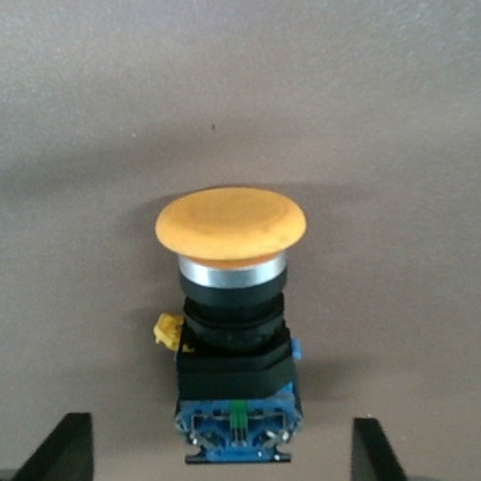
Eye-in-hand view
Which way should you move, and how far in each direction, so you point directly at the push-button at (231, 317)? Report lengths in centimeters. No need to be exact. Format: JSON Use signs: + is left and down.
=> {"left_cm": 0, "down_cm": -5}
